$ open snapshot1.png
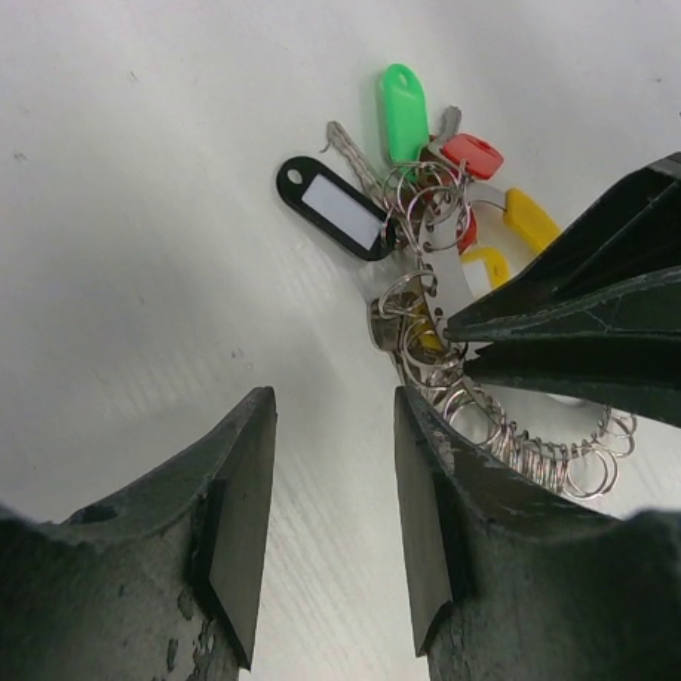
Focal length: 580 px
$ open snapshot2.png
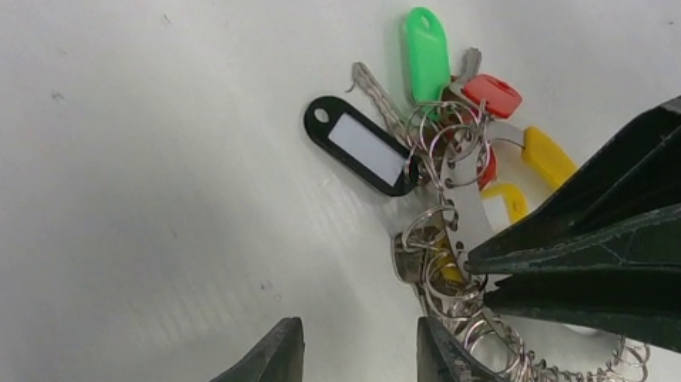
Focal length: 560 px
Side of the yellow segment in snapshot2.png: right.
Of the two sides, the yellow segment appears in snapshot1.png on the right.
